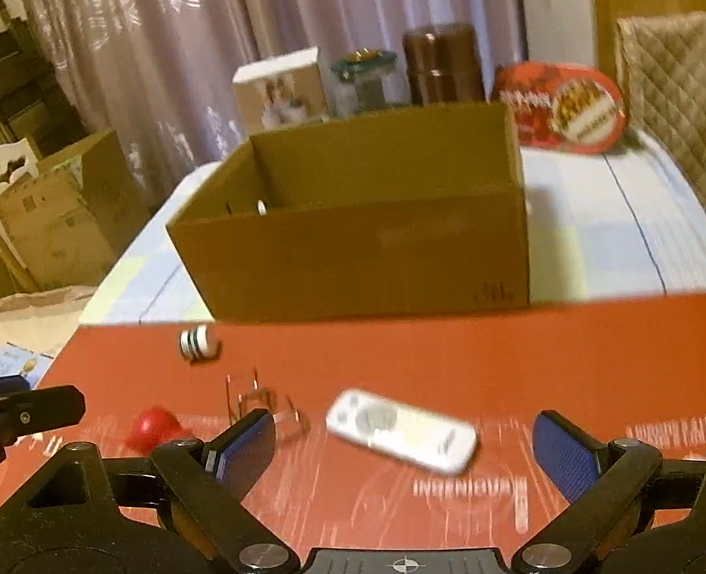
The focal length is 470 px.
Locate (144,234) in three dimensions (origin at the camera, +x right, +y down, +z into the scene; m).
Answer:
(-0.347, -0.088, 0.744)

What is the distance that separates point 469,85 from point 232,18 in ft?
3.892

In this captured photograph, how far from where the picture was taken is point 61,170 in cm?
111.1

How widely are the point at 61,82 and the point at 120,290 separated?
5.522ft

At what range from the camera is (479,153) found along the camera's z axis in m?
0.539

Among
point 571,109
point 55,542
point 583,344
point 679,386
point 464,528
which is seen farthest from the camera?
point 571,109

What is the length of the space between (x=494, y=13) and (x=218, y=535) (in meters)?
1.613

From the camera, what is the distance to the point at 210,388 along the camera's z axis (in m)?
0.444

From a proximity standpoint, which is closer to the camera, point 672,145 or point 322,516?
point 322,516

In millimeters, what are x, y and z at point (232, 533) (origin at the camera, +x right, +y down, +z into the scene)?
(-19, 36, 63)

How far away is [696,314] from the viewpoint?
354mm

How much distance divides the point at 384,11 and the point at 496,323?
4.287 ft

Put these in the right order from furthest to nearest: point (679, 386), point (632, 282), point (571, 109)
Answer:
point (571, 109) → point (632, 282) → point (679, 386)

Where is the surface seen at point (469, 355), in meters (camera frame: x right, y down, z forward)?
(0.098, 0.058, 0.398)

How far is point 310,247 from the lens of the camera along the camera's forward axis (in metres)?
0.419

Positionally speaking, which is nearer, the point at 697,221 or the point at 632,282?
the point at 632,282

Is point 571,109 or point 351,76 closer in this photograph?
point 571,109

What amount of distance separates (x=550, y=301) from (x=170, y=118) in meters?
1.728

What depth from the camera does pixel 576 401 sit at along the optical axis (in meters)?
0.331

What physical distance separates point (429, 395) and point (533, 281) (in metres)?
0.161

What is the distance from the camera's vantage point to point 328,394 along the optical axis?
403 millimetres

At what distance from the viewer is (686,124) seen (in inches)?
23.43

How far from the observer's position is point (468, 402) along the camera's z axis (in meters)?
0.360
